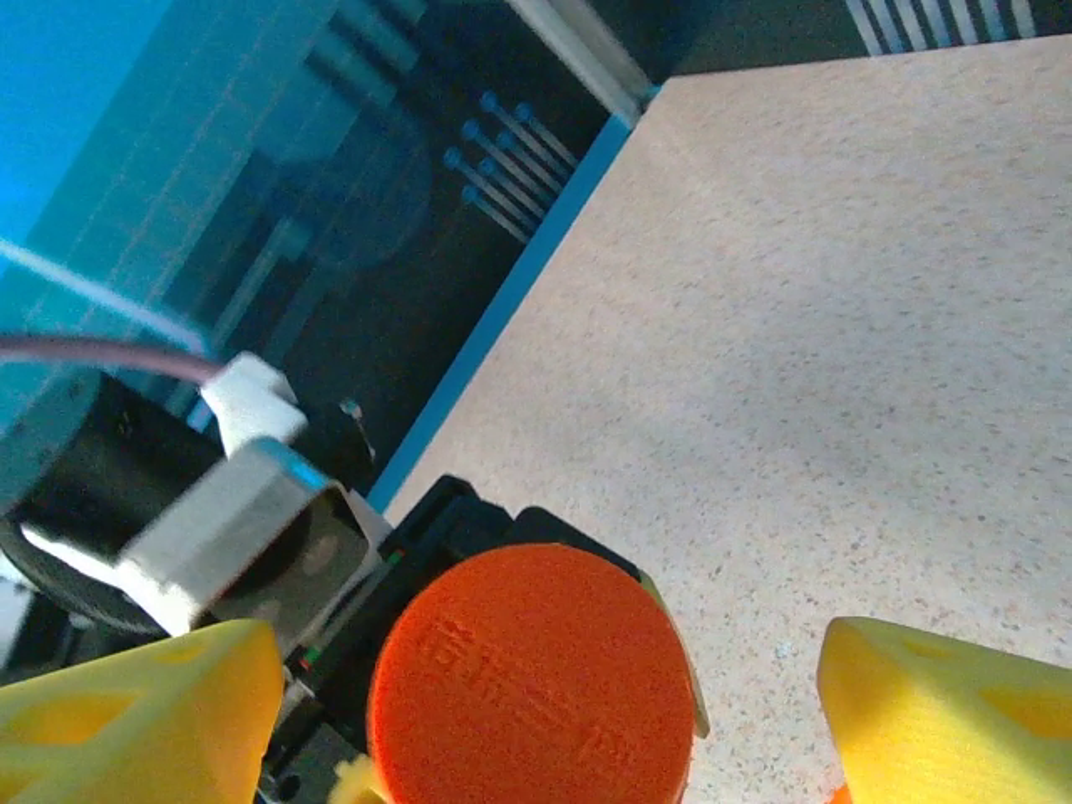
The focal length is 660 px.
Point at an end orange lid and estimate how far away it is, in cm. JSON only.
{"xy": [530, 682], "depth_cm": 9.3}
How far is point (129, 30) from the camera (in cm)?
55.0
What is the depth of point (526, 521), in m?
0.190
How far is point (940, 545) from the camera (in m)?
0.334
